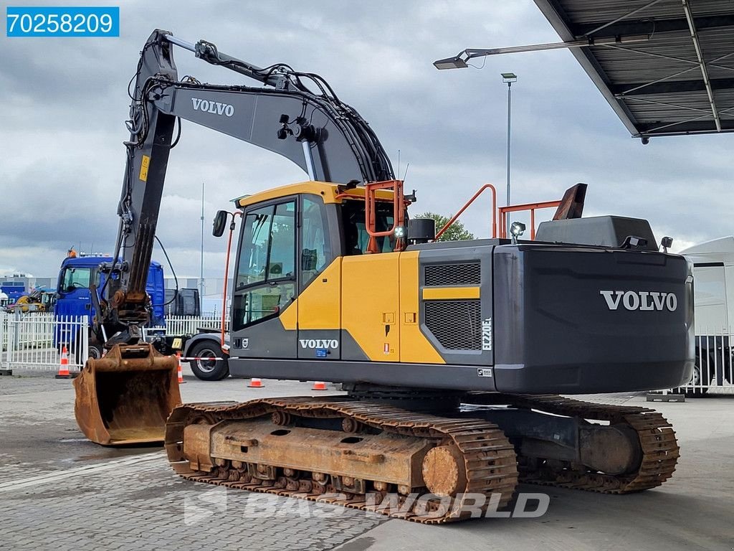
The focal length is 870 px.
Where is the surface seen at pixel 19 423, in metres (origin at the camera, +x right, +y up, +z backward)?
(-5.00, -2.13, -12.58)

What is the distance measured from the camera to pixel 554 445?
25.9 feet

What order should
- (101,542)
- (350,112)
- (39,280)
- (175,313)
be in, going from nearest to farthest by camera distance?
(101,542) → (350,112) → (175,313) → (39,280)

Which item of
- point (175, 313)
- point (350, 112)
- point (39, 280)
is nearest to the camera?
point (350, 112)

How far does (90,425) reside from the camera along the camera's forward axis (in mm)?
10719

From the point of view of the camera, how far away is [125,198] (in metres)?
12.3

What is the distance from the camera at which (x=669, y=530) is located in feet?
21.8

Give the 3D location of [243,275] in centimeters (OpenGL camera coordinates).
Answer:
(-125, 0, -886)

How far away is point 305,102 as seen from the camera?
9.49m

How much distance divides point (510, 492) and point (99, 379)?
6.17 meters

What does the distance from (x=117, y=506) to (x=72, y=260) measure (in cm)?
1764

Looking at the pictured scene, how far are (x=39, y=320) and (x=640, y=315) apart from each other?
59.6 feet

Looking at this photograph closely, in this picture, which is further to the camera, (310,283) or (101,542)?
(310,283)

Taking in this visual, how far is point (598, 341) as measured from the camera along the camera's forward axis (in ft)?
22.0

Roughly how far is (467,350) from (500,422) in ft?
4.87

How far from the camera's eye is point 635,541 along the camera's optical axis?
631 centimetres

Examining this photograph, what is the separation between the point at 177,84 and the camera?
1158 cm

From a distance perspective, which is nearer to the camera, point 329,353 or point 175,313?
point 329,353

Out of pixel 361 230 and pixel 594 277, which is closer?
pixel 594 277

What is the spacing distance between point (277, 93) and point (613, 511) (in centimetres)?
567

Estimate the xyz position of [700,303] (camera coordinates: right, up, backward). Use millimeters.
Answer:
(6892, -570, -18062)

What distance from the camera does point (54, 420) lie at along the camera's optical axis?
13.0m

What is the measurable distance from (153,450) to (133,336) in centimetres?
196
